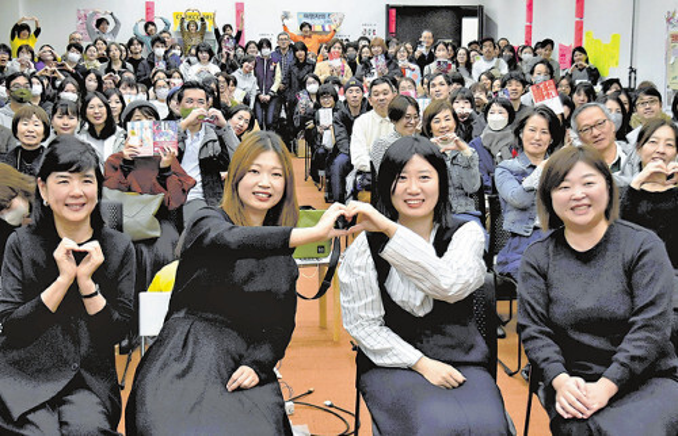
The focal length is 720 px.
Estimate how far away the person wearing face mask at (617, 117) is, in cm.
573.8
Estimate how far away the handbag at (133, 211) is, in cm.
384.0
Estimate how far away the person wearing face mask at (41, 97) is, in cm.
727.3
